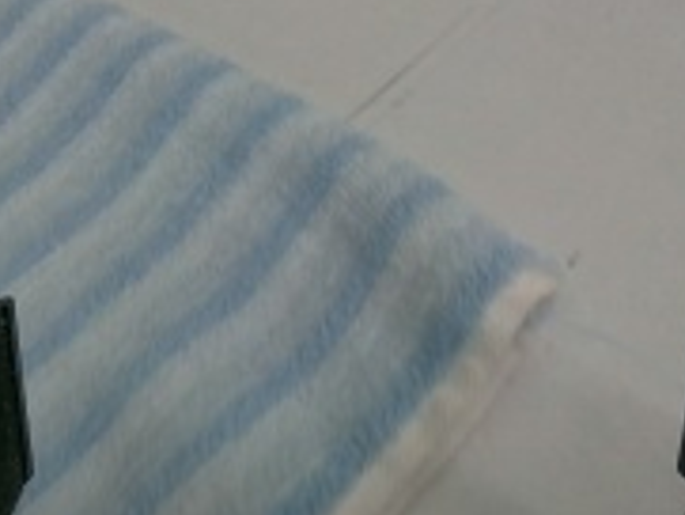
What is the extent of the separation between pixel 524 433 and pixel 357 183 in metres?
0.065

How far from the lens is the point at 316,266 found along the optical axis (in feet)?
0.537

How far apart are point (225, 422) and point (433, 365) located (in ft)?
0.127

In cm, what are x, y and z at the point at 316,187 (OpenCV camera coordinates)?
(-0.6, -1.5, 17.7)

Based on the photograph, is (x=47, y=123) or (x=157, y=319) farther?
(x=47, y=123)

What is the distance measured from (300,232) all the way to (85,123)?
0.062 meters

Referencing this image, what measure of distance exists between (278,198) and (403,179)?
1.05 inches

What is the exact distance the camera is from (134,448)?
0.139m

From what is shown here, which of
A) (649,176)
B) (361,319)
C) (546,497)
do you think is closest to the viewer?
(546,497)

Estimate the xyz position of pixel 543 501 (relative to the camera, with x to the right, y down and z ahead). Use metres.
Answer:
(0.032, 0.040, 0.134)

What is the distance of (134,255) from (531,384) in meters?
0.081

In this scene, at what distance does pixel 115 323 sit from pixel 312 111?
0.069 meters

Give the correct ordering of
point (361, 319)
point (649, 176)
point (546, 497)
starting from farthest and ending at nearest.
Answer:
point (649, 176)
point (361, 319)
point (546, 497)

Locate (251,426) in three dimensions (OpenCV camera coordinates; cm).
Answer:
(-1.6, 3.0, 14.2)

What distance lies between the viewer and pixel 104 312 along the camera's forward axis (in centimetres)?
15.7

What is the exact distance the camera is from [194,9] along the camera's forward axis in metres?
0.218

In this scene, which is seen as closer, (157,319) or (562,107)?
(157,319)

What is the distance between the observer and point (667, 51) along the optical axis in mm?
203

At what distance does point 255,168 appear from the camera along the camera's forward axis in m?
0.181

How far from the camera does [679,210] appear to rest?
172mm

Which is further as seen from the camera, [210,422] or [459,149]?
[459,149]

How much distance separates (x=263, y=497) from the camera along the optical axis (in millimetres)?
134

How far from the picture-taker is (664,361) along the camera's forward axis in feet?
0.492
